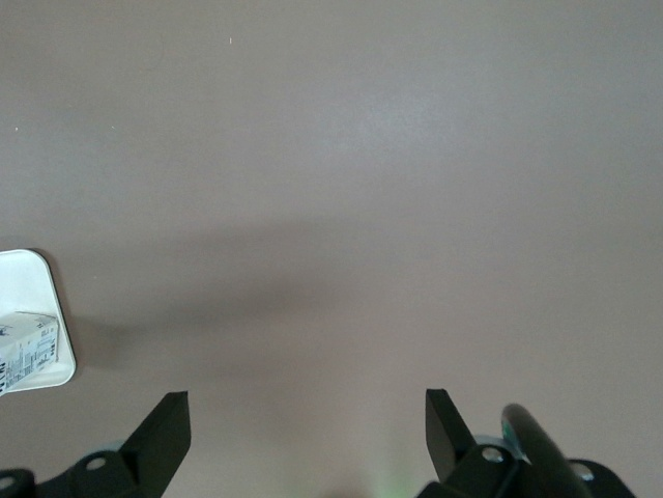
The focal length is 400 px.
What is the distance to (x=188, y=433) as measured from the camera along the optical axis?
14.9 centimetres

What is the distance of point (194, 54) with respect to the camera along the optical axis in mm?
533

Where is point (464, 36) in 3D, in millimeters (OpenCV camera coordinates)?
(174, -285, 531)

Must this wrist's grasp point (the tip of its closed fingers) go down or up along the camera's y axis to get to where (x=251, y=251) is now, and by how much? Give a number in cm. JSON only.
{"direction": "up", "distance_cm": 5.8}

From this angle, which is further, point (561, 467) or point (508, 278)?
point (508, 278)

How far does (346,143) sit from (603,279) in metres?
0.440

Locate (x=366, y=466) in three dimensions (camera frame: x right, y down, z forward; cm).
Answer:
(5.4, 36.2, 67.0)

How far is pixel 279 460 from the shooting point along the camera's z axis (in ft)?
2.184

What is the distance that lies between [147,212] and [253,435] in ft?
1.285

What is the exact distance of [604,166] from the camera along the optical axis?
570mm

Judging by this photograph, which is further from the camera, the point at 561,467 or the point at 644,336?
the point at 644,336

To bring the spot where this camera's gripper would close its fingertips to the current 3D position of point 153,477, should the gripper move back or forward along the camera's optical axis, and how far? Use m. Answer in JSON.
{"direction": "back", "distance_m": 0.044}

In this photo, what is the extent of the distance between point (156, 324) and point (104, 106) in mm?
321

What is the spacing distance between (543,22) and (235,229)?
50.6 centimetres

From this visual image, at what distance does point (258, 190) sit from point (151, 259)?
19.1 centimetres

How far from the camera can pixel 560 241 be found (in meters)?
0.592

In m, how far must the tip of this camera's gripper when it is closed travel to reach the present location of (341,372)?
0.488

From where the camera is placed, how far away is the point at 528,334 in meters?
0.623

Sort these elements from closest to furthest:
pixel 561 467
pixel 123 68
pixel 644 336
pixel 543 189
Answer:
pixel 561 467, pixel 123 68, pixel 543 189, pixel 644 336

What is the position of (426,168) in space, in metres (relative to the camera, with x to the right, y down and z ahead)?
(0.131, -0.116, 0.568)

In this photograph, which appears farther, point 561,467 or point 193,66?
point 193,66

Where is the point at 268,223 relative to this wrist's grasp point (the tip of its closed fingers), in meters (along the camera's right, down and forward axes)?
(-0.084, -0.099, 0.418)

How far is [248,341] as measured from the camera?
0.620m

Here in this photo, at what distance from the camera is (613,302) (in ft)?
2.010

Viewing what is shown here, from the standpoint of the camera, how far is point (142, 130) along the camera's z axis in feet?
1.814

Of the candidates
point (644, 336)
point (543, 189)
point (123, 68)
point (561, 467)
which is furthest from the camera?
point (644, 336)

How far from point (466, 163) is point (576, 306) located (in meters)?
0.284
